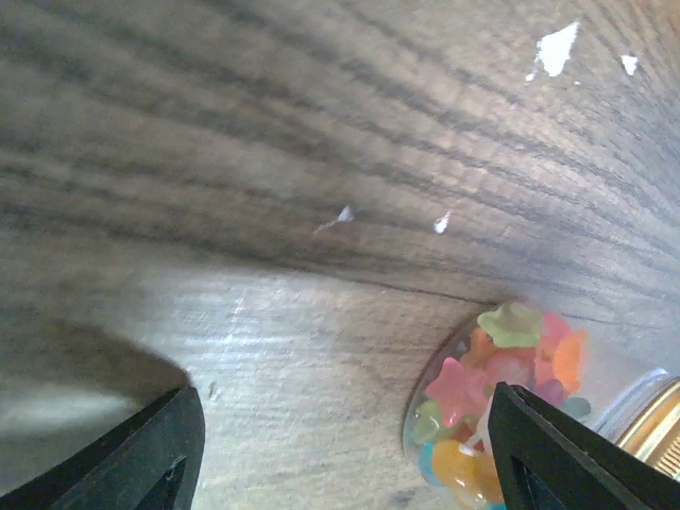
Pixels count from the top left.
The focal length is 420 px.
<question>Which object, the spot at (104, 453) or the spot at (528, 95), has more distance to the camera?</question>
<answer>The spot at (528, 95).</answer>
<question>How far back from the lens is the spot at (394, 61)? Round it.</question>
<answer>4 in.</answer>
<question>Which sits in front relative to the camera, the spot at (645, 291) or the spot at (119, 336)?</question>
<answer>The spot at (119, 336).</answer>
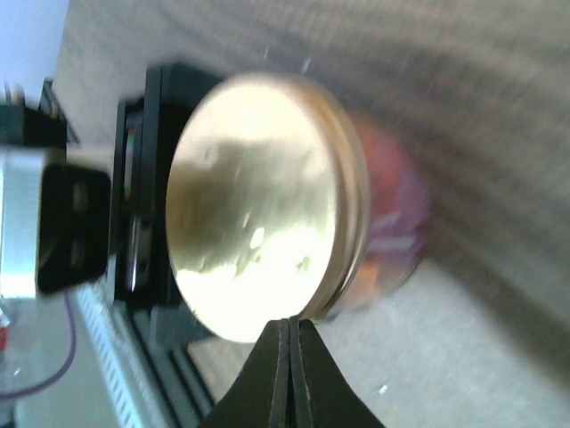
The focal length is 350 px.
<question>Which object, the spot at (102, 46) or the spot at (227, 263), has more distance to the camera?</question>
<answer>The spot at (102, 46).</answer>
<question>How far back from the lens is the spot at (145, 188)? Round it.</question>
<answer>6 in.</answer>
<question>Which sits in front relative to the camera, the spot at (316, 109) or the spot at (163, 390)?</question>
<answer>The spot at (316, 109).</answer>
